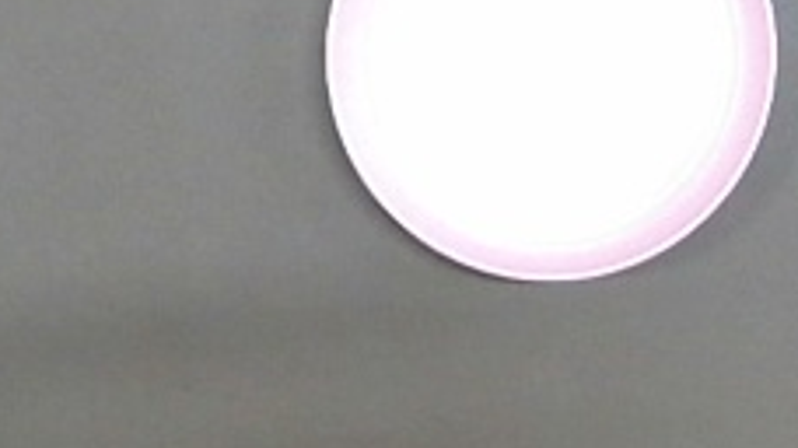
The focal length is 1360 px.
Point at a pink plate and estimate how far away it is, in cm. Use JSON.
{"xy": [554, 54], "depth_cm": 59.9}
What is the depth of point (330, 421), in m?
0.632
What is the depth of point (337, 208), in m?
0.619
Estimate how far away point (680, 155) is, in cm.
60.1
